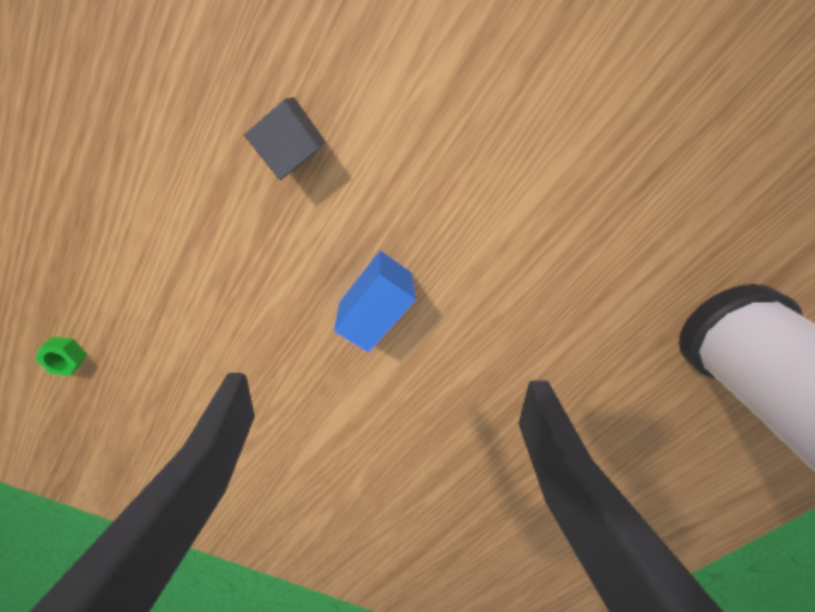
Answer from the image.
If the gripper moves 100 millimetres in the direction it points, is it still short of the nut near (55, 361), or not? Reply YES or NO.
YES

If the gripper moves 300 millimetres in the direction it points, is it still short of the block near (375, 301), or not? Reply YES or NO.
NO

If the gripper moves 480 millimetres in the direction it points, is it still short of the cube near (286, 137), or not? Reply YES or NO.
NO

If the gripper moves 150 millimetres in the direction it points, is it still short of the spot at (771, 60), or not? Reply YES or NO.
YES

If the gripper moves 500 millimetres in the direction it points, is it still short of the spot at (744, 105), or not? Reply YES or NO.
NO

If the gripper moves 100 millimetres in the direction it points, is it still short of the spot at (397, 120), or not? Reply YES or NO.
YES

